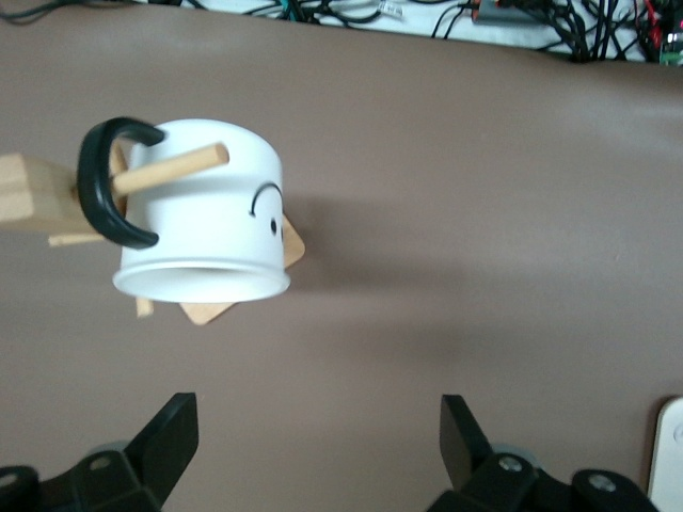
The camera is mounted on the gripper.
Q: To center the peg on the gripper's axis, what sideways and vertical motion is required? (in cm) Number only. Use signs: + is right and up.
A: -6.0, 10.0
Q: Along the approach vector, what's the offset from the TCP to the peg? (in cm) Number only.
A: 1.7
